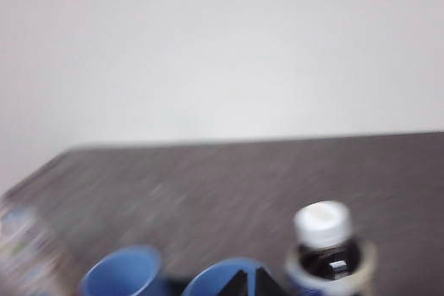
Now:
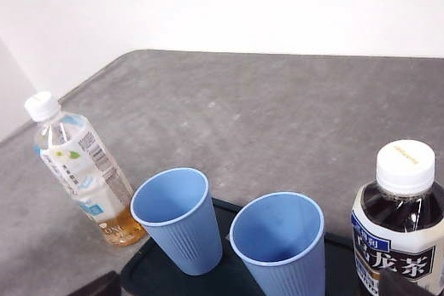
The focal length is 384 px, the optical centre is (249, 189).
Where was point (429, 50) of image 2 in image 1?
[344, 130]
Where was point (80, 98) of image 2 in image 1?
[25, 192]
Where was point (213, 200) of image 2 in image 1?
[165, 278]
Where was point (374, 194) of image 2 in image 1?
[302, 250]
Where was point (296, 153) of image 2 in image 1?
[240, 226]
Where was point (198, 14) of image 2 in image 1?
[139, 110]
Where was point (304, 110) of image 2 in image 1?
[243, 187]
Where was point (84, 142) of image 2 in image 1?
[31, 234]
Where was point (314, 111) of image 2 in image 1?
[252, 187]
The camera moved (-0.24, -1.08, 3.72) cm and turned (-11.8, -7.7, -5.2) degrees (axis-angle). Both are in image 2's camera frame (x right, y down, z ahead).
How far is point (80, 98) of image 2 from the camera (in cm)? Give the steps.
Same point in image 1: (25, 192)
Lens distortion: small
Corrected for the turn = (25, 192) rotated by (11.8, 7.7, 5.2) degrees = (89, 97)
Disparity in x = 89 − 80 = 9 px, too small to triangulate
Estimated depth ≈ 87.6 cm
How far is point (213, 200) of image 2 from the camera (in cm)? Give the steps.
Same point in image 1: (165, 278)
Lens distortion: small
Corrected for the turn = (165, 278) rotated by (11.8, 7.7, 5.2) degrees = (215, 191)
Disparity in y = 191 − 200 = -9 px, too small to triangulate
Estimated depth ≈ 52.4 cm
